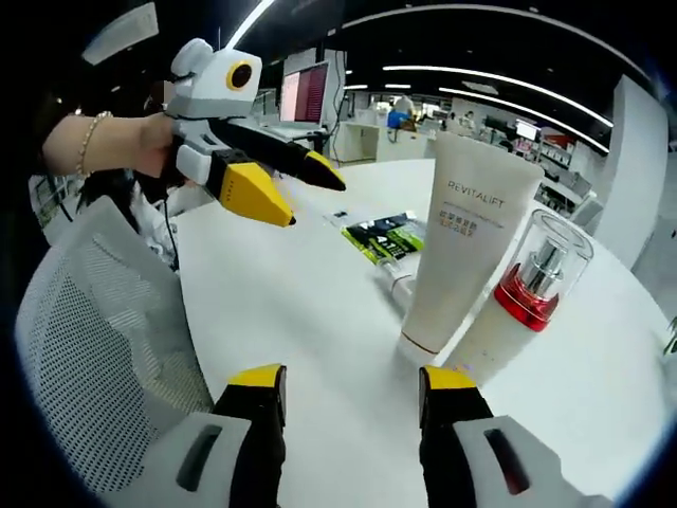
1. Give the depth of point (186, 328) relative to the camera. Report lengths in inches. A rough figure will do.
8
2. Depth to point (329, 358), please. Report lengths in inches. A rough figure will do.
8
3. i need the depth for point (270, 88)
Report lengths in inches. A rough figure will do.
131
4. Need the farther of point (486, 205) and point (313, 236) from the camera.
point (313, 236)
